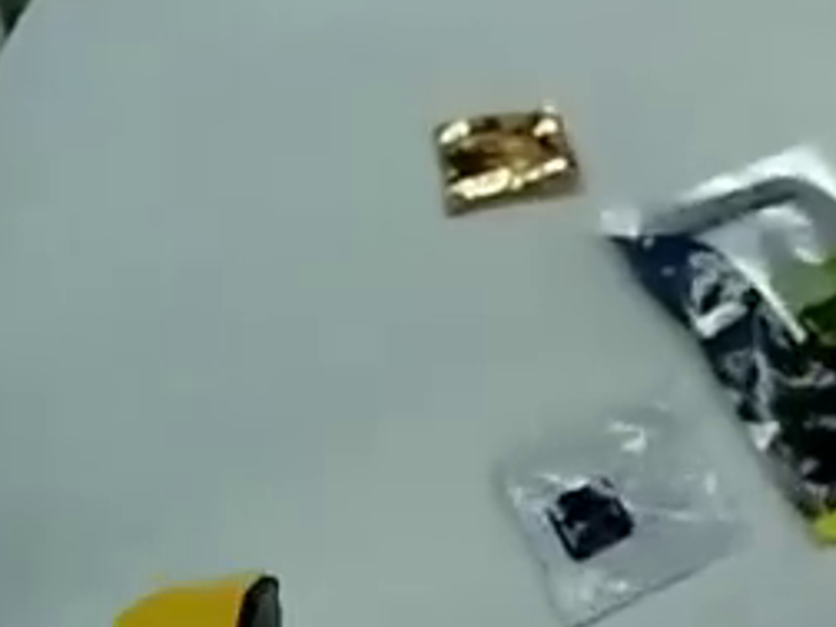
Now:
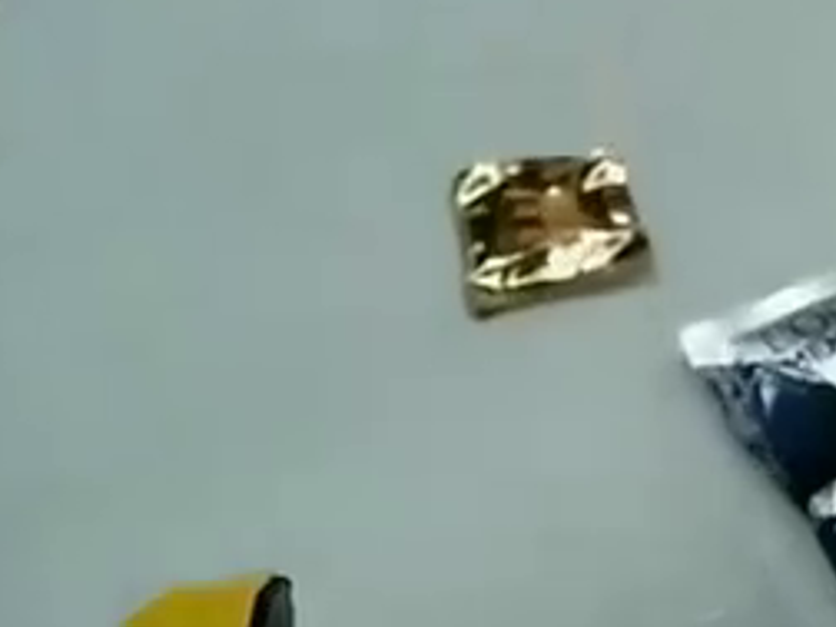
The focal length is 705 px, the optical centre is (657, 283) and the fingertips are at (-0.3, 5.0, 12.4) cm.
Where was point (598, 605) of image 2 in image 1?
[534, 394]
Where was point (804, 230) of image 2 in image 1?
[697, 155]
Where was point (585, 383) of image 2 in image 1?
[530, 252]
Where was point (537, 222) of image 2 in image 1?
[498, 155]
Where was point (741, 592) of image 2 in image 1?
[643, 387]
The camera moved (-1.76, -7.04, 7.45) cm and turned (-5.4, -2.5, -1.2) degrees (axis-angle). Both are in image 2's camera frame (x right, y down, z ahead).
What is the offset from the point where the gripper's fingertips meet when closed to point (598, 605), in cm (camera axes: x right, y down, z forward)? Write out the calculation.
Match in image 1: (534, 394)
Lens distortion: too large to triangulate
Depth ~ 17.0 cm
Right of the camera ~ -1.5 cm
Down from the camera ~ 8.4 cm
Offset = (right, down, depth) - fingertips = (-1.5, 8.4, 17.0) - (-0.3, 5.0, 12.4) = (-1.2, 3.4, 4.6) cm
If I closed now, would that point be between the fingertips? no
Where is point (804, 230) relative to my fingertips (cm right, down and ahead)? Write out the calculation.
Match in image 1: (697, 155)
Lens distortion: small
With the camera's turn undone = (697, 155) rotated by (5.4, 2.5, 1.2) degrees = (733, 86)
Disparity in y = 86 - 230 = -144 px
Pixels from centre = 86 - 283 = -197 px
Depth = (focal length * move down - pixels from centre * move ahead) / disparity = (705 * (-7.04) - (-197) * 7.45) / (-144) = (-4963.2 - (-1467.65)) / (-144) = -3495.55 / (-144) = 24.3 cm
Right of the camera = (x - centre x) * depth / focal length = (804 - 657) * 24.3 / 705 = 5.1 cm
Down from the camera = (y - centre y) * depth / focal length = (230 - 283) * 24.3 / 705 = -1.8 cm
Offset = (right, down, depth) - fingertips = (5.1, -1.8, 24.3) - (-0.3, 5.0, 12.4) = (5.4, -6.8, 11.9) cm
If I closed now, would that point be between the fingertips? no
